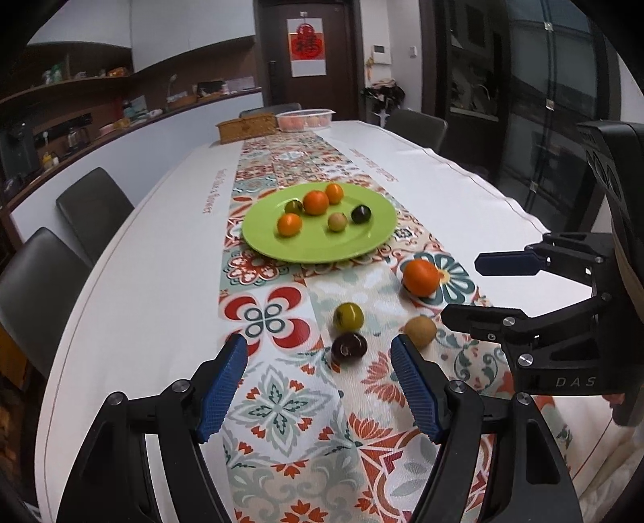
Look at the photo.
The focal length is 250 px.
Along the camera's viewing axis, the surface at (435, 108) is 153 cm out.
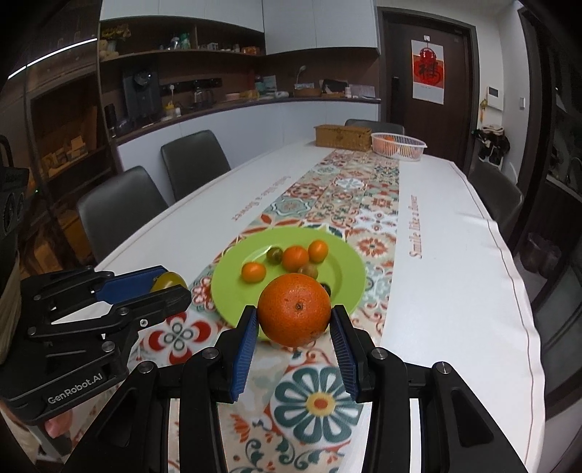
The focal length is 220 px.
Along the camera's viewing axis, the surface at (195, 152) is 103 cm out.
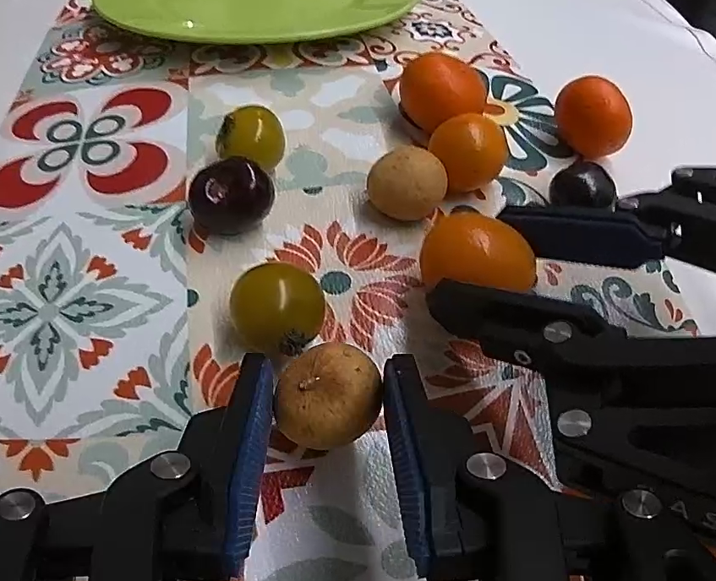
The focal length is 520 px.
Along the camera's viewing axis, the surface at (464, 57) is 28 cm out.
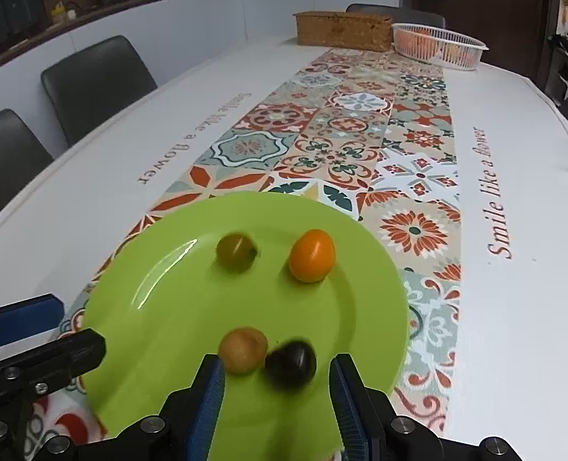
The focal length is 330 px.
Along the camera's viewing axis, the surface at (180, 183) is 34 cm out.
